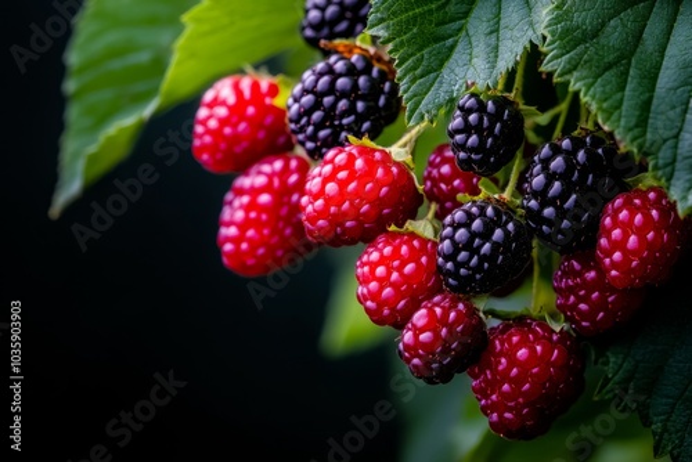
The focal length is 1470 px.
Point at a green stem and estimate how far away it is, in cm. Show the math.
Pixel: (534, 277)
Opposite edges: (534, 238), (534, 313)
Span in the image = 313 − 238 = 75 px
Actual span ≈ 1.4 cm
Depth = focal length × actual span / span in the image = 1470 × 1.4 / 75 = 27.4 cm
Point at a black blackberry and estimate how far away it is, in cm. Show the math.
Pixel: (572, 190)
Opposite edges: (545, 244), (598, 136)
Span in the image = √((598 − 545)² + (244 − 136)²) = 120 px
Actual span ≈ 2.0 cm
Depth = focal length × actual span / span in the image = 1470 × 2.0 / 120 = 24.5 cm
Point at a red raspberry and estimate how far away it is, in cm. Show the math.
Pixel: (265, 216)
Opposite edges: (245, 275), (284, 152)
Span in the image = √((284 − 245)² + (275 − 152)²) = 129 px
Actual span ≈ 2.7 cm
Depth = focal length × actual span / span in the image = 1470 × 2.7 / 129 = 30.8 cm
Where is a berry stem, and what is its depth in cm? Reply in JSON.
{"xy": [514, 173], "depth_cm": 26.0}
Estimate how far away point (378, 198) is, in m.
0.266
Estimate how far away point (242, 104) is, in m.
0.310
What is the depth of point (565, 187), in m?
0.245
